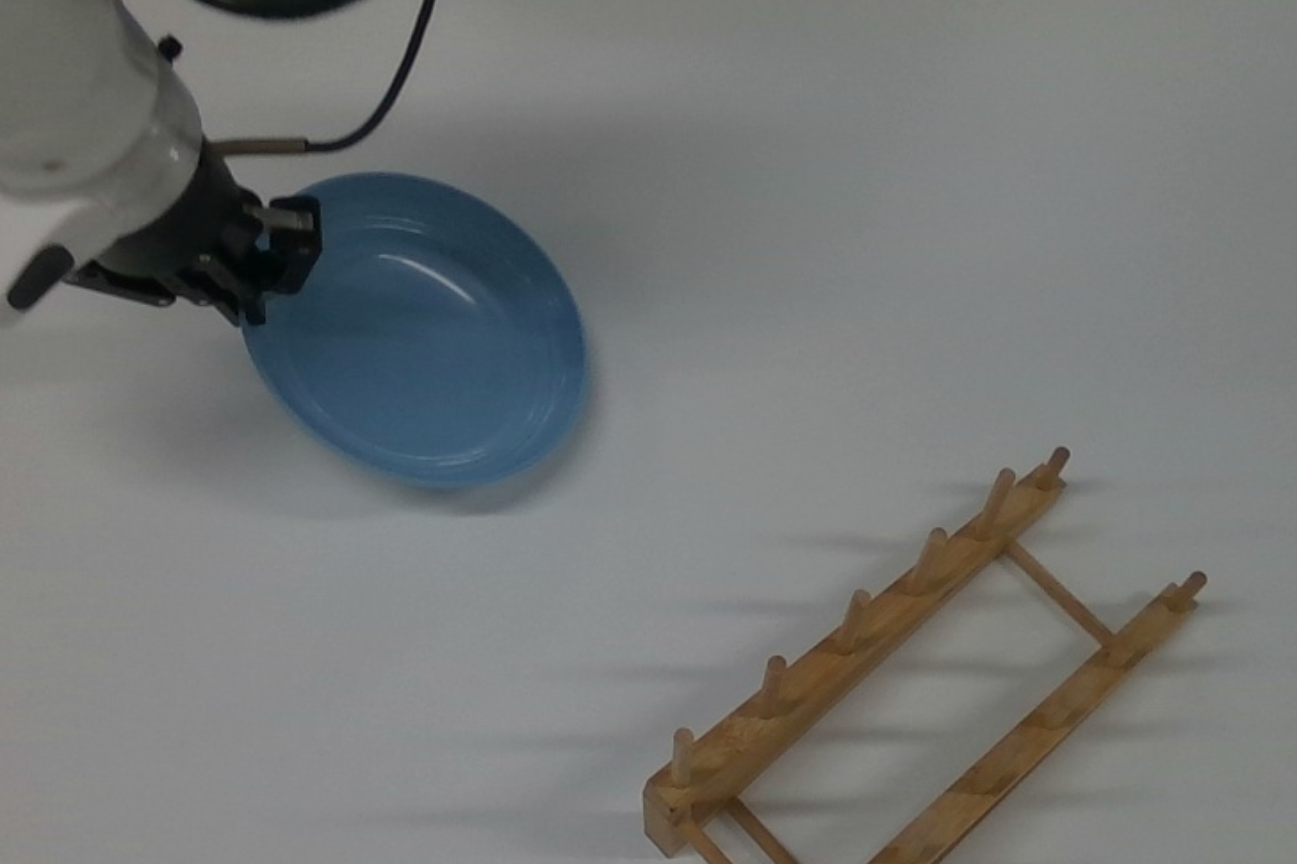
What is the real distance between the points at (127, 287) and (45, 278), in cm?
14.1
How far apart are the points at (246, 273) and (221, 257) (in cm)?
4.8
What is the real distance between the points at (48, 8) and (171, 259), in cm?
17.5
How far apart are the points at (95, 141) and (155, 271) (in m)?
0.11
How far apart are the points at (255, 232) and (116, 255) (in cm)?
6.9
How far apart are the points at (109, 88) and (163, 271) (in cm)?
13.2
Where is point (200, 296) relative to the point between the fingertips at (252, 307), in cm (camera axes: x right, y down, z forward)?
-1.2, 0.0, -4.9
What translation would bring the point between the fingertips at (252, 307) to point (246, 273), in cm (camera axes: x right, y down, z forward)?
1.2, -1.2, -5.0
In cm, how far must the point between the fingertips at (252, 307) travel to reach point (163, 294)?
6.3
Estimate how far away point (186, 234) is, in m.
0.70
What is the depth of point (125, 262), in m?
0.70
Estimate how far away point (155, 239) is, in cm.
68.9
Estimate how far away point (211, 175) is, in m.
0.70
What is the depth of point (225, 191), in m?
0.72
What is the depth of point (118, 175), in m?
0.63
